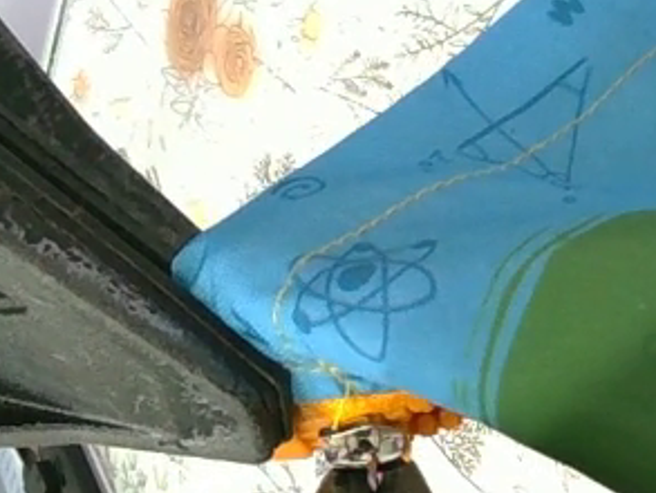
Prompt: If you measured straight from the spot at (81, 480) to the spot at (352, 245) with a ruler, what would you get? [cm]
Response: 43.7 cm

Prompt: Can you tell how far the spot at (225, 178) is from the camera? [cm]
Response: 39.0 cm

Prompt: distance from camera to the spot at (352, 245)? [cm]
Response: 11.0 cm

Prompt: distance camera the spot at (289, 285)
[cm]
Response: 11.0 cm

